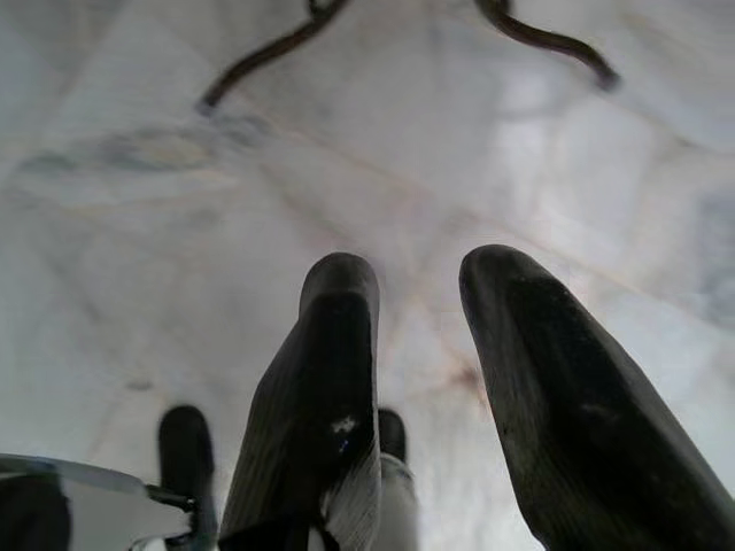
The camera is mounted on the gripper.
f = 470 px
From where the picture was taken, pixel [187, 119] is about 0.750m away.
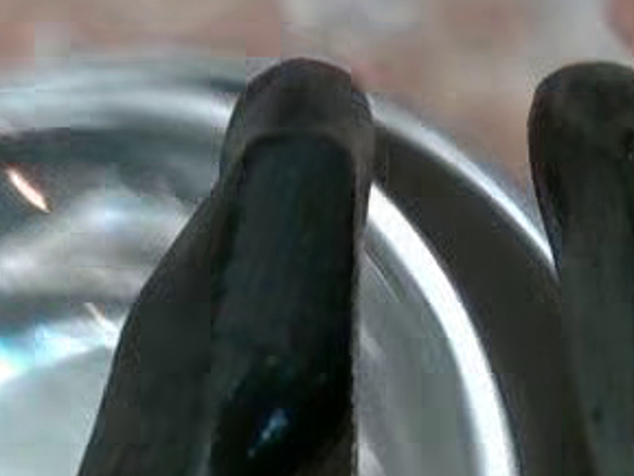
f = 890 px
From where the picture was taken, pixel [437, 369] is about 0.125m away.
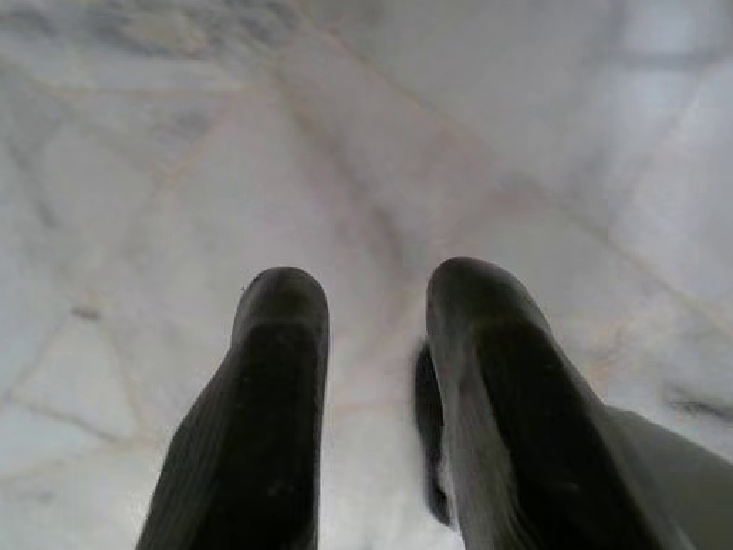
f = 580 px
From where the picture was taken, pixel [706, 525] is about 0.130m away.
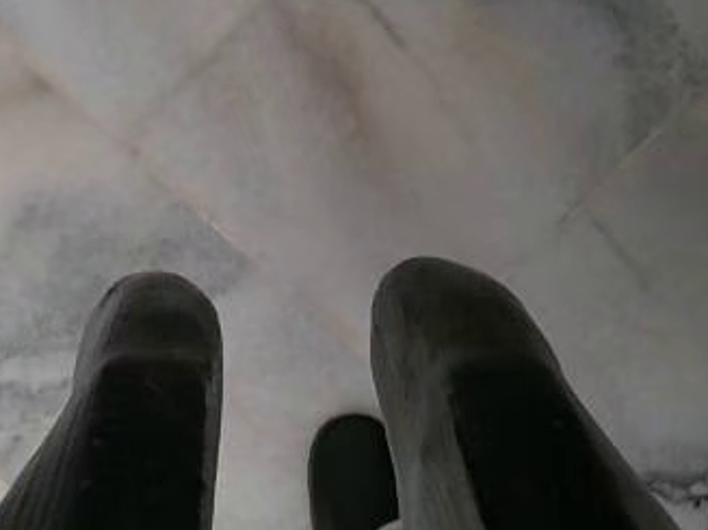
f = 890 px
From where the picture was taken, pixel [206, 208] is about 0.655m away.
